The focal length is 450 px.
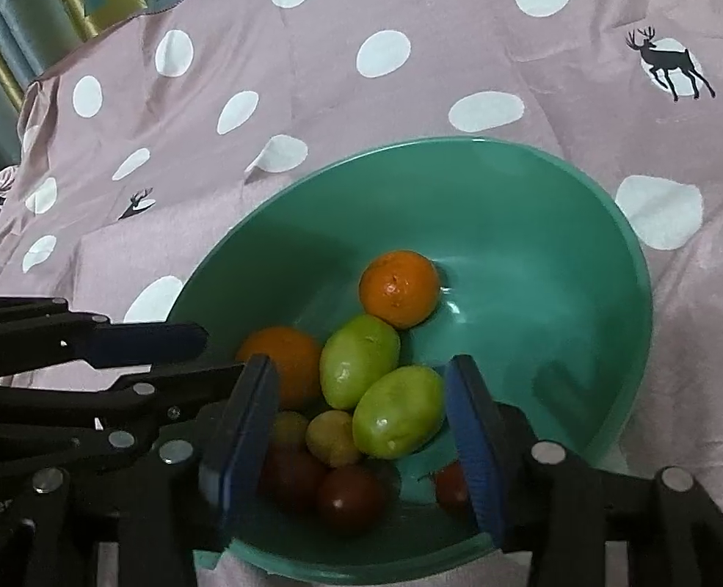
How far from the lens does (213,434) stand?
0.09m

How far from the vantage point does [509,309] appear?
22.2 cm

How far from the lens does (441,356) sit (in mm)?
224

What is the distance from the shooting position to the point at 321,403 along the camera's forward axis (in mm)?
224

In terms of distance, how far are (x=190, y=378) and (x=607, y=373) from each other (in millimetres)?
159

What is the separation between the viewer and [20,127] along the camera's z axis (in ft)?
2.00

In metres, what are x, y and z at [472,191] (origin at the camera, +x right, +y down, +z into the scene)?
(0.057, -0.052, 0.221)

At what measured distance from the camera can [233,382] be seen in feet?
0.51

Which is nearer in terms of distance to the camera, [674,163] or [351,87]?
[674,163]

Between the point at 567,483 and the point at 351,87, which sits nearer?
the point at 567,483

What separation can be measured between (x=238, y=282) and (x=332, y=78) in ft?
1.16

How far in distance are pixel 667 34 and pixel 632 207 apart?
9.31 inches

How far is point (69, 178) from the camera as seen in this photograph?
61.9cm

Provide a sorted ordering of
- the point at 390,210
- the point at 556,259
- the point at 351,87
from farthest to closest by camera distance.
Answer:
the point at 351,87, the point at 390,210, the point at 556,259

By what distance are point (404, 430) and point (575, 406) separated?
0.07m

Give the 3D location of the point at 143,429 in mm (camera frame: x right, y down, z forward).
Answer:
(-62, 40, 114)

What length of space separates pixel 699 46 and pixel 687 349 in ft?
1.08

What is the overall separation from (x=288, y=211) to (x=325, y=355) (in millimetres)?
83

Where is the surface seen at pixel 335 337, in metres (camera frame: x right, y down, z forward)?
(-0.013, 0.021, 0.217)

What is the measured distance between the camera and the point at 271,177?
34.6 cm

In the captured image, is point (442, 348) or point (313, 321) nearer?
point (442, 348)

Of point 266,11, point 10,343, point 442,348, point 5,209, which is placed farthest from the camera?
point 5,209

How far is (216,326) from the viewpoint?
0.23 meters
